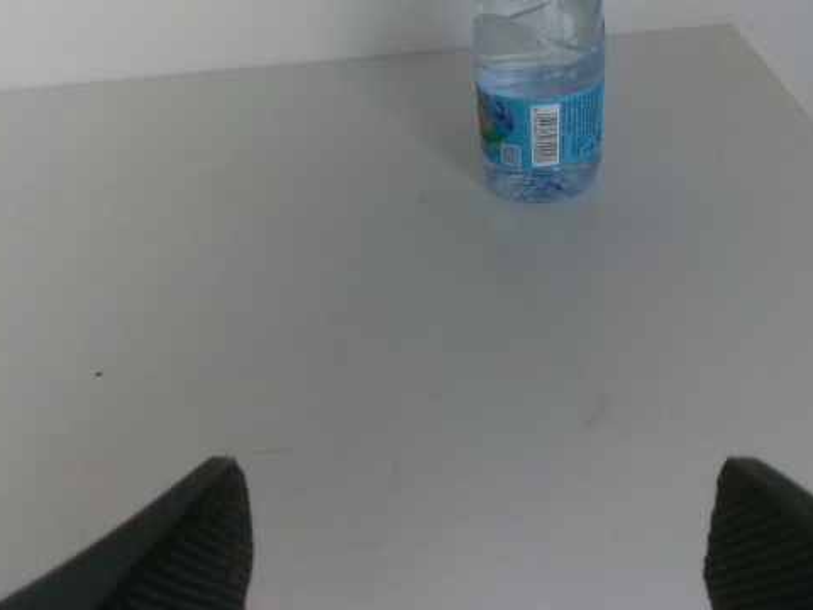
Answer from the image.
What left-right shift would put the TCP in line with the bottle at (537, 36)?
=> Right 1.5 in.
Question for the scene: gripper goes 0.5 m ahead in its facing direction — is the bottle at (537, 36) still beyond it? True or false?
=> False.
